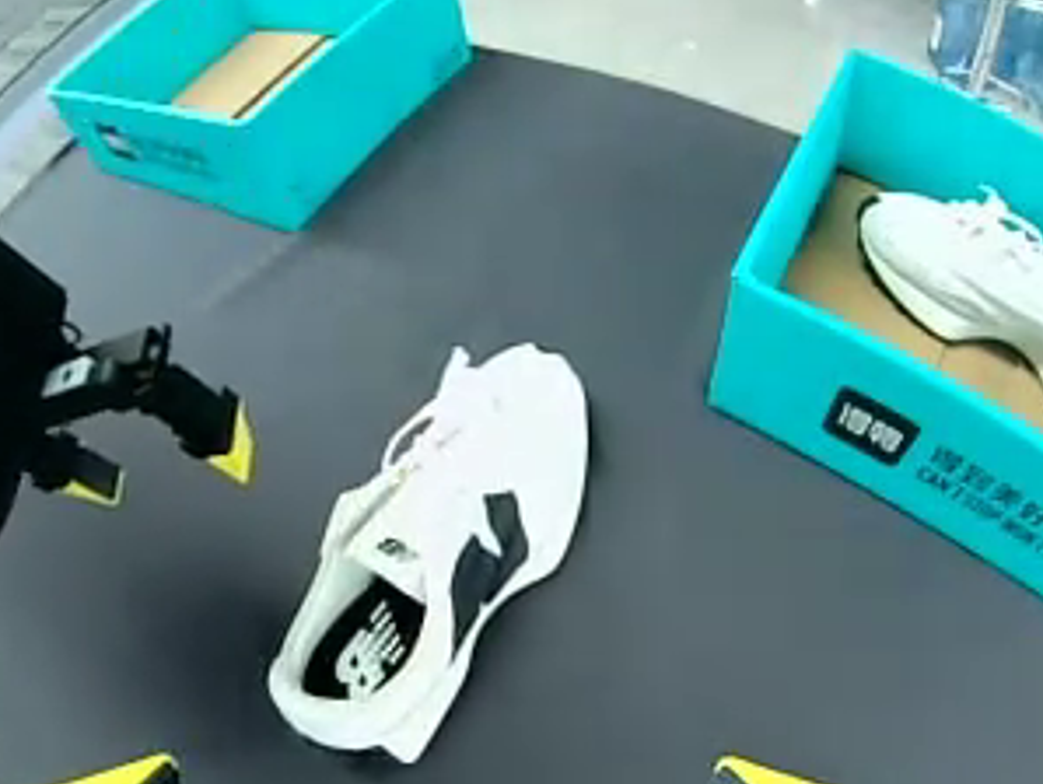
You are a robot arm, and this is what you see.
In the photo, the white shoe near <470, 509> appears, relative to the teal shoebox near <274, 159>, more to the right.
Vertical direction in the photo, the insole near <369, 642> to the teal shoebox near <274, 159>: up.
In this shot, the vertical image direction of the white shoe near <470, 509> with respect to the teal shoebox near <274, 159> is down.
